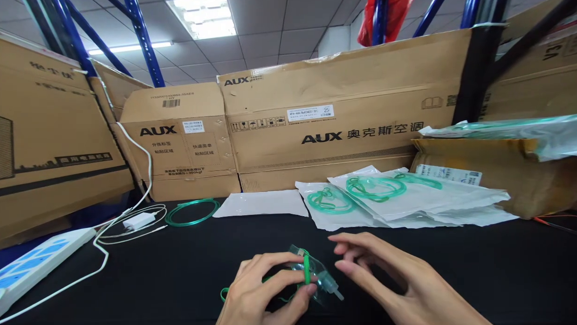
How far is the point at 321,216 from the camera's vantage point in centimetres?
37.6

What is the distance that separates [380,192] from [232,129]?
0.502m

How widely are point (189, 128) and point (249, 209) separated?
1.271 ft

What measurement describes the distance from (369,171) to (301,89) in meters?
0.423

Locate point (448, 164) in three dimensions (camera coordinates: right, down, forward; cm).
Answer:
(42.2, 0.8, 46.7)

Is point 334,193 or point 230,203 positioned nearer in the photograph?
point 230,203

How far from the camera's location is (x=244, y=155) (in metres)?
0.493

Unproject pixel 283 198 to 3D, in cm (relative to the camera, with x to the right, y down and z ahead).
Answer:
(-1.9, 15.5, 47.5)

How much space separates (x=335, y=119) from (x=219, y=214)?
508 millimetres

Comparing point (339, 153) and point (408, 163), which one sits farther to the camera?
point (408, 163)

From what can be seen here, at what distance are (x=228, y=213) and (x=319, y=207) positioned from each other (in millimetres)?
248

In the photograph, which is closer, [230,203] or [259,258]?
[259,258]

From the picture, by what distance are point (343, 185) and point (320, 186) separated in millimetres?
74

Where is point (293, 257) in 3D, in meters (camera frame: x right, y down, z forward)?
(0.006, 0.167, 0.200)

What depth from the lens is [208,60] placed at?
200.0 cm

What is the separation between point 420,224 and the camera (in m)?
0.344

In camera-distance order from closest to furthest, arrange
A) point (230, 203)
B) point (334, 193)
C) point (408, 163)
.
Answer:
point (230, 203), point (334, 193), point (408, 163)

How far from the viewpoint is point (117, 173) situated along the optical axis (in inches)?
16.78

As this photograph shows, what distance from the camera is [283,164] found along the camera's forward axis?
0.504 m

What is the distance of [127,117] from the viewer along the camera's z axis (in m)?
0.415

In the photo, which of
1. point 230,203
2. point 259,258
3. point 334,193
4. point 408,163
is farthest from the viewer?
point 408,163

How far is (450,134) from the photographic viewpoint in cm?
45.1

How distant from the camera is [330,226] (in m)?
0.337
